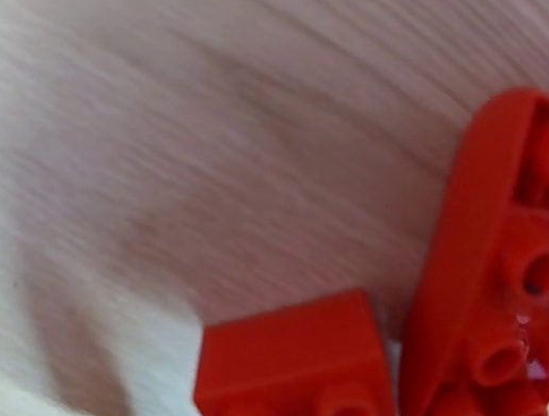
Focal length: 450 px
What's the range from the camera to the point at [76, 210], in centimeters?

Maybe 7.4 centimeters.

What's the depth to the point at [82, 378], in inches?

It's 3.5 inches away.

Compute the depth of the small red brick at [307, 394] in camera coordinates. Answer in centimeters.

Around 6.6 centimeters.

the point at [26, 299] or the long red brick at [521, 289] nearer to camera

The long red brick at [521, 289] is nearer the lens.

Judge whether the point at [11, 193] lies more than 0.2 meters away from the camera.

No.

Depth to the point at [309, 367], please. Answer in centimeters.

I'd estimate 6.6 centimeters.

